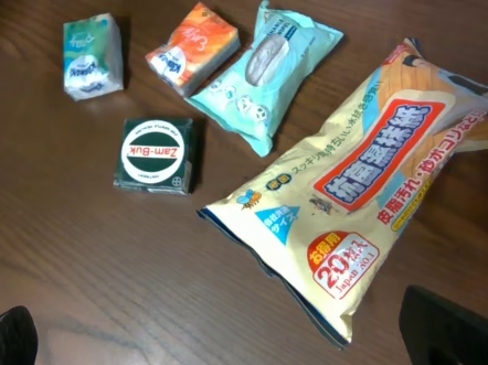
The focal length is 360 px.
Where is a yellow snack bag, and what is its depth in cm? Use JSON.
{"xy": [318, 215], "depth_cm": 22.8}
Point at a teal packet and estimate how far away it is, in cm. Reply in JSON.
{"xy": [245, 99], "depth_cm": 28.5}
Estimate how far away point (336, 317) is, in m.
0.210
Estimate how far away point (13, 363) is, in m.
0.083
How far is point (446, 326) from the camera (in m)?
0.078
